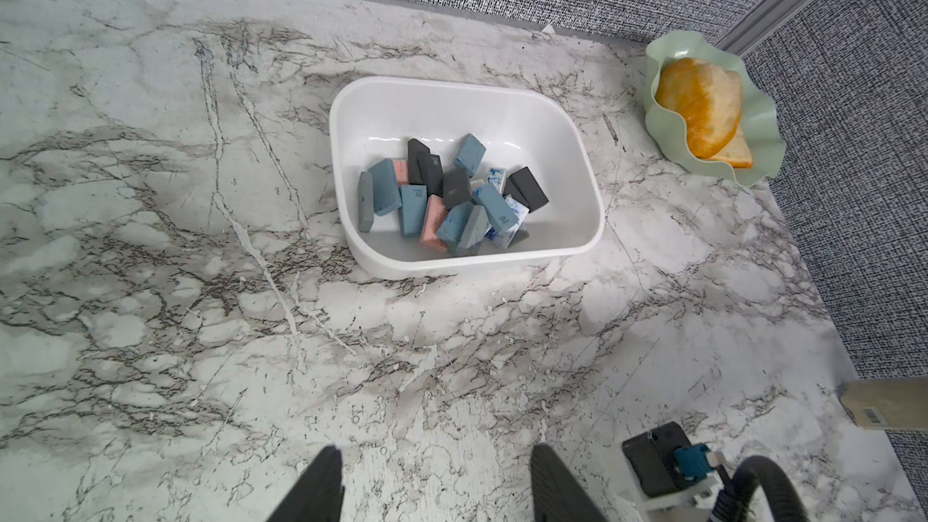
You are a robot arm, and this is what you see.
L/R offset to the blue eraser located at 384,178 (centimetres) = left by 4.0
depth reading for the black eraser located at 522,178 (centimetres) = 38.7
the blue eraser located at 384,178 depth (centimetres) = 32.5
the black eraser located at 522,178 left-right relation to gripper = right
